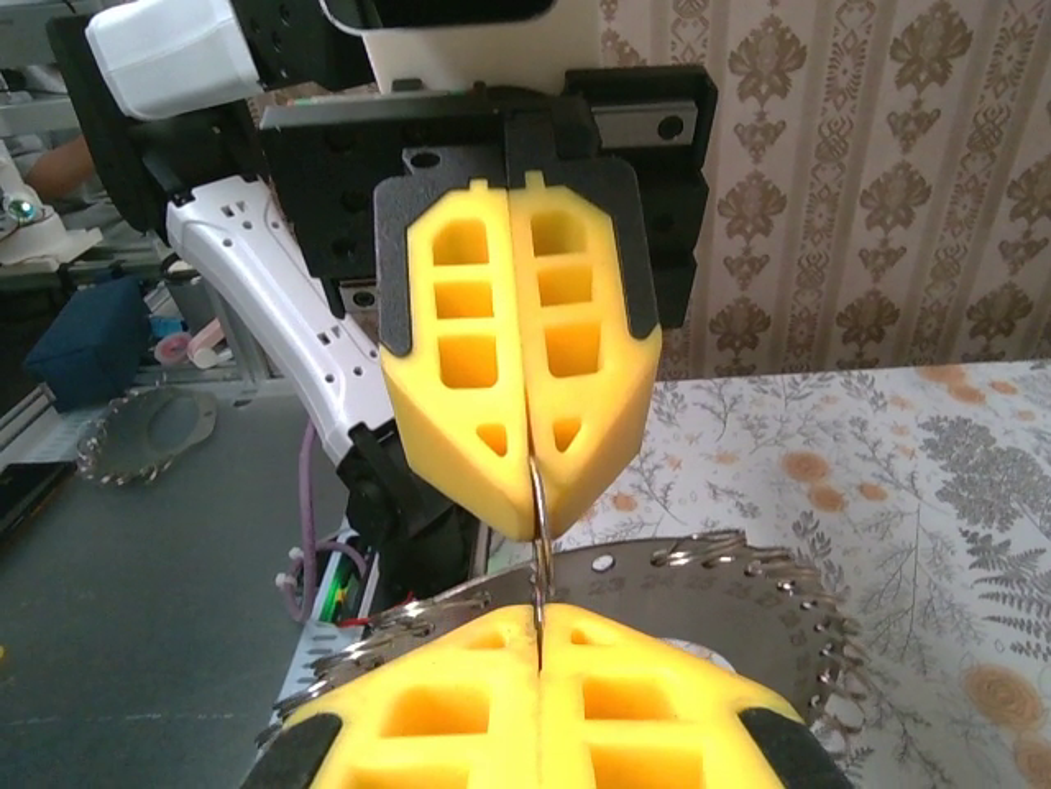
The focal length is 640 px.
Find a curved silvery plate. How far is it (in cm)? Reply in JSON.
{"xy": [151, 426], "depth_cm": 68.9}
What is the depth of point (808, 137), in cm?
60.8
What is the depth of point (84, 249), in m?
1.13
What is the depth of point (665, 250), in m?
0.17
